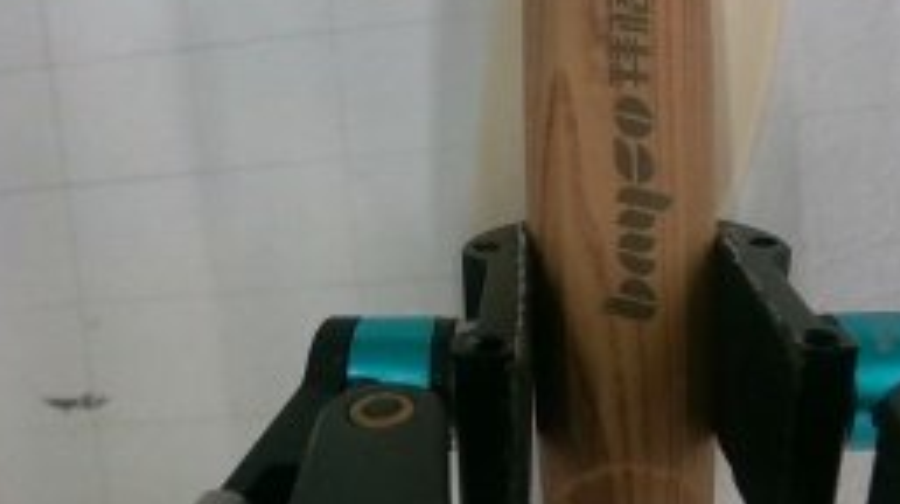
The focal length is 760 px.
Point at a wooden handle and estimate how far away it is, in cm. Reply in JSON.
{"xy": [618, 127], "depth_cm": 8.5}
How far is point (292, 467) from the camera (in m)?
0.071
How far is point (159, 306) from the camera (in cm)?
12.3
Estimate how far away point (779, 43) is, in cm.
11.0
